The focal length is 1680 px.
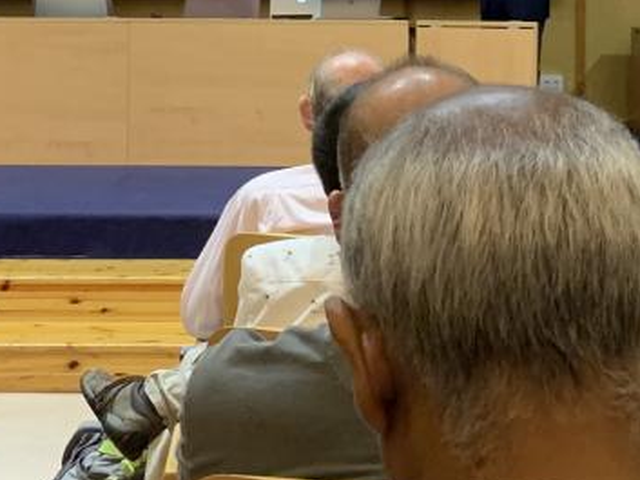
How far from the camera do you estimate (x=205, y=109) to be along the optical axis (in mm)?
6642

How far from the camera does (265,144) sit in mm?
6651

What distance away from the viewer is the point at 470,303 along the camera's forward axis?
0.73m

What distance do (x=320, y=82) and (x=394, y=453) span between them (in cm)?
235

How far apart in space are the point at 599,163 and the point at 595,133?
0.07 ft

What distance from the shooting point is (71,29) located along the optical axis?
21.6 ft

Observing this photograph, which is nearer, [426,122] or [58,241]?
[426,122]

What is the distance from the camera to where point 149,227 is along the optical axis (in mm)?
5027

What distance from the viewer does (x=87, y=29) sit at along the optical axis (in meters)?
6.60

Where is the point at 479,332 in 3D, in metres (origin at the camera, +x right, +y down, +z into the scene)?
(0.07, 0.04, 0.72)

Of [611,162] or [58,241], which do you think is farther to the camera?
[58,241]

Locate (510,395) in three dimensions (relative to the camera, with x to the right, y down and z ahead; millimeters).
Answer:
(81, 66, 723)

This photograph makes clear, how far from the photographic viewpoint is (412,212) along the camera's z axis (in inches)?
29.4

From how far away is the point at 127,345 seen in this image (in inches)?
173

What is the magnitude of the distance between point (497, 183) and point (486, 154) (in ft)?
0.05

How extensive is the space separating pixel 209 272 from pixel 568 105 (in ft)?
7.70

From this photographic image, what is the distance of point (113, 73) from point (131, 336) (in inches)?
92.3

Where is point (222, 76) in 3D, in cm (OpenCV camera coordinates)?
(-39, -65, 662)

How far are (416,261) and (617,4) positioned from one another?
31.0 ft

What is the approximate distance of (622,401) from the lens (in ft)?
2.39
